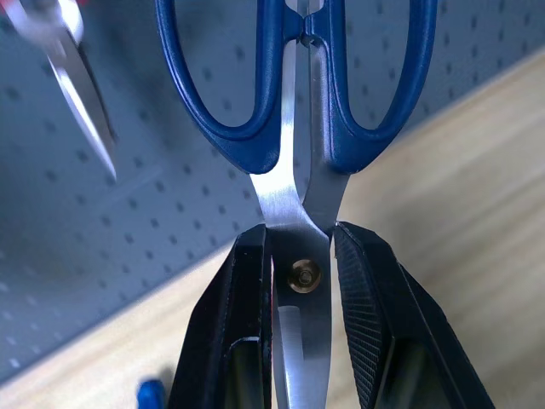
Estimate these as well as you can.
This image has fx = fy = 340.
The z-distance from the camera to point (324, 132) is 9.0 cm.
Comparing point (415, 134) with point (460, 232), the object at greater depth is point (415, 134).
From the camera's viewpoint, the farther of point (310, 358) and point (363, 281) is point (310, 358).
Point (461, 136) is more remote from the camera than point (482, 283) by 7.7 cm.
